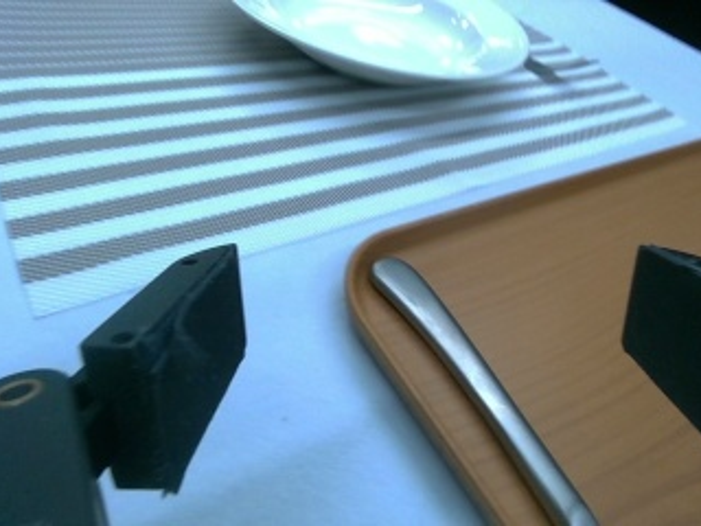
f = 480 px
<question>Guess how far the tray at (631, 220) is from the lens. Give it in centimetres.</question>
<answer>25.0</answer>
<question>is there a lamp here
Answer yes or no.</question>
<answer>No.</answer>
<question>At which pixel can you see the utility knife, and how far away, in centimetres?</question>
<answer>No utility knife in view.</answer>
